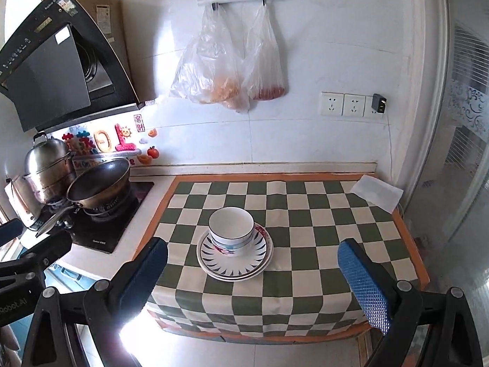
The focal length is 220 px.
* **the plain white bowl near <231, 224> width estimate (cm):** 11
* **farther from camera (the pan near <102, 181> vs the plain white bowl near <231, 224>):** pan
